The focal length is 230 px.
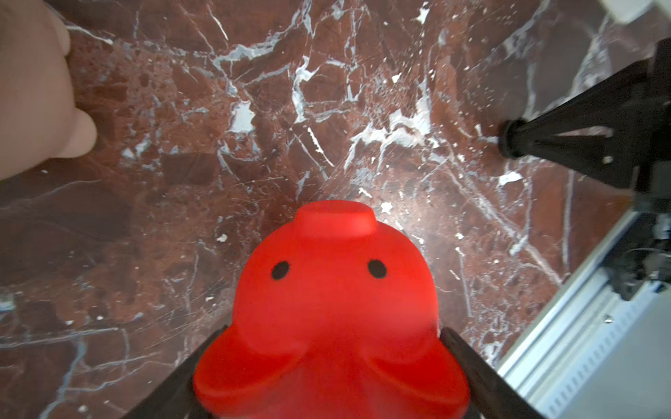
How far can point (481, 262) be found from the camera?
23.3cm

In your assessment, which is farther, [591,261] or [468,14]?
[591,261]

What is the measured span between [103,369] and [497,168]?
344mm

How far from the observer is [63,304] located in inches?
5.74

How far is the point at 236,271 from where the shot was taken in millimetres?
171

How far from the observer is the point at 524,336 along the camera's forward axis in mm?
264

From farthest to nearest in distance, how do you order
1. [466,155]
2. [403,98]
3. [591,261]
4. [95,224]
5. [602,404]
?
[602,404] > [591,261] > [466,155] > [403,98] > [95,224]

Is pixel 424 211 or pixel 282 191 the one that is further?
pixel 424 211

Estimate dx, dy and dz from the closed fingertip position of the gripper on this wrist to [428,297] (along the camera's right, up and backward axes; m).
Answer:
(0.034, 0.020, 0.010)

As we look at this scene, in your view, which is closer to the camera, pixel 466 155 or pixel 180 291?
pixel 180 291

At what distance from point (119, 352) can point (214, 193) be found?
0.118m

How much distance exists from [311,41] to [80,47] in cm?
13.3

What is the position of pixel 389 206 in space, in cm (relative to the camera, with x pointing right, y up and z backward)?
(4.6, 0.2, -19.7)

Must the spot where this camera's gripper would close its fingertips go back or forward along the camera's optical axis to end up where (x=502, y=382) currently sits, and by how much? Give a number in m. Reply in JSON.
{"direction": "back", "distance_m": 0.028}

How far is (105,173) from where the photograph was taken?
0.468 ft

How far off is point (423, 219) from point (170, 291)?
0.202 m

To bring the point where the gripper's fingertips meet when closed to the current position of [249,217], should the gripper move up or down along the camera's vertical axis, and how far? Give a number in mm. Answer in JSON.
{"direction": "up", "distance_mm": 44}

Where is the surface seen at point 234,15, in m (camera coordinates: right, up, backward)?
(-0.064, 0.116, -0.150)

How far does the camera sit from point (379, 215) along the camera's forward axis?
0.643ft

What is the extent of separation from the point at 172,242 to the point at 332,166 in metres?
0.121

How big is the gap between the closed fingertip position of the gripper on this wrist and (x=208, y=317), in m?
0.120

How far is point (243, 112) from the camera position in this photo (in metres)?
0.159

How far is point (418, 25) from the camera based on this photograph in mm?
183

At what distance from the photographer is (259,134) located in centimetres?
16.3

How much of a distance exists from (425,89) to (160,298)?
0.245 meters

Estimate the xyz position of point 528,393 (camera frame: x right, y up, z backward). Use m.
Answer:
(0.228, -0.204, -0.275)

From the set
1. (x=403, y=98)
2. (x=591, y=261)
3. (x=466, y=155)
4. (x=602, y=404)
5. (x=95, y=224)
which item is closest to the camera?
(x=95, y=224)
